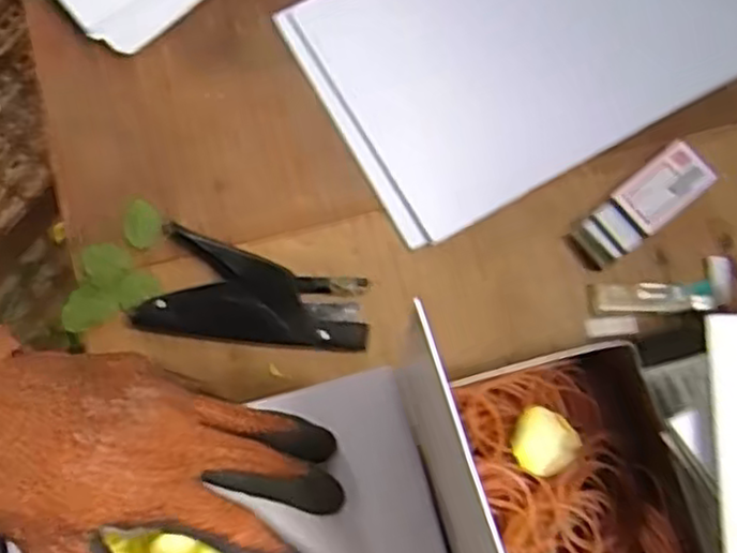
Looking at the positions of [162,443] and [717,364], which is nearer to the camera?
[162,443]

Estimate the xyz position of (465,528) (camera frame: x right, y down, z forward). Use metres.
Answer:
(0.050, 0.130, 0.387)

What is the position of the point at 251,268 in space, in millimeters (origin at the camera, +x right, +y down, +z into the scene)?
(-78, -5, 496)

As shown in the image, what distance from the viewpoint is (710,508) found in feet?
1.231

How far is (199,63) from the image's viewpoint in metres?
0.550

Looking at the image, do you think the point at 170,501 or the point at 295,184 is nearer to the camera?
the point at 170,501

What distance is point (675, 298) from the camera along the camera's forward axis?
520 millimetres

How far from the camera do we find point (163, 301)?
1.617 feet

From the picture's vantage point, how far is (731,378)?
37.9cm

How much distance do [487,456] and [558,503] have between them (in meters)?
0.048

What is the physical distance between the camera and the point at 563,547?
43.4cm

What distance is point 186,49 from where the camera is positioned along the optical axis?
0.550 metres

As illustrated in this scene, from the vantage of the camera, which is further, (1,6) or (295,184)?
(1,6)

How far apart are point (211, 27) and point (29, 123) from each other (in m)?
0.792

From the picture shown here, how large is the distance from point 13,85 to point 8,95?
0.020m

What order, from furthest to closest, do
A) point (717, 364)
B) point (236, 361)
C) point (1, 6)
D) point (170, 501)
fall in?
point (1, 6) → point (236, 361) → point (717, 364) → point (170, 501)

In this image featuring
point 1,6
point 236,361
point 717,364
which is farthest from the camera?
point 1,6

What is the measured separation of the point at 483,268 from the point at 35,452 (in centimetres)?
33.0

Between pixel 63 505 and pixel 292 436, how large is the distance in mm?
109

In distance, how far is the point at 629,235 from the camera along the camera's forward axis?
52.5 cm

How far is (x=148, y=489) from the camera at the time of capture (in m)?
0.288

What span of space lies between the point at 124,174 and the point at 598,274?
13.68 inches

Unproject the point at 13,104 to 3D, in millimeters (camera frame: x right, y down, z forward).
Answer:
(-551, -267, 1160)
